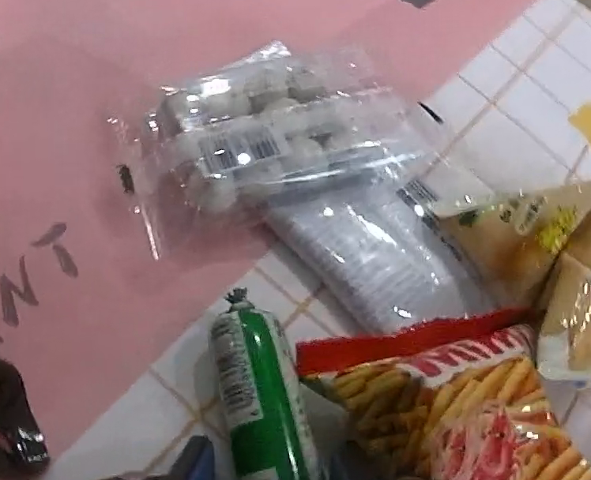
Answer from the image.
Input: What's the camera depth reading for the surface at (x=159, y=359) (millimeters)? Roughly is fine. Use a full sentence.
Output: The estimated depth of the surface at (x=159, y=359) from the camera is 170 millimeters.
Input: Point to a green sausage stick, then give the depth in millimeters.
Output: (x=274, y=453), 144 millimeters
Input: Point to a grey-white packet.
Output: (x=361, y=256)
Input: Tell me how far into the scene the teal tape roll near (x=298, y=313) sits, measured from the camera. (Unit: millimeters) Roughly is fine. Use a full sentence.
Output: I can't see the teal tape roll here.
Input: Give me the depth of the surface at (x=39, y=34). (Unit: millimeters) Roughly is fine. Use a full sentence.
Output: Looking through the camera, the surface at (x=39, y=34) is about 222 millimeters away.
